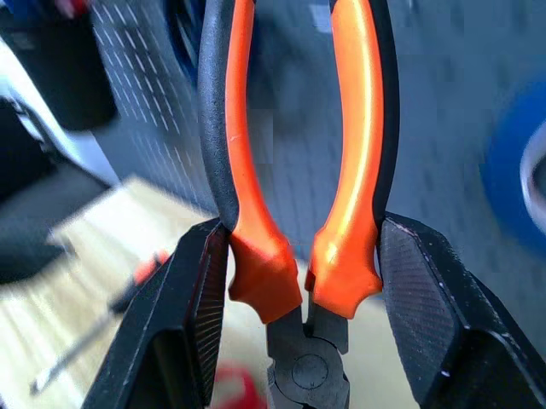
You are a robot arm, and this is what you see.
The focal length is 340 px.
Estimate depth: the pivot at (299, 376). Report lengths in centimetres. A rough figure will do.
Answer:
10 centimetres
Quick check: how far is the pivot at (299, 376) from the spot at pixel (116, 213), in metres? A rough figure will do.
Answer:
0.50 metres
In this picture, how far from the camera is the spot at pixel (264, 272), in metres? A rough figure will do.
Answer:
0.09 metres
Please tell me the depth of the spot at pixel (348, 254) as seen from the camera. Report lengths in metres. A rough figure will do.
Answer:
0.09 metres
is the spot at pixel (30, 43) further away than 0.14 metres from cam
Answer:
yes
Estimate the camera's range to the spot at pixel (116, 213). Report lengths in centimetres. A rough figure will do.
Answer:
52 centimetres
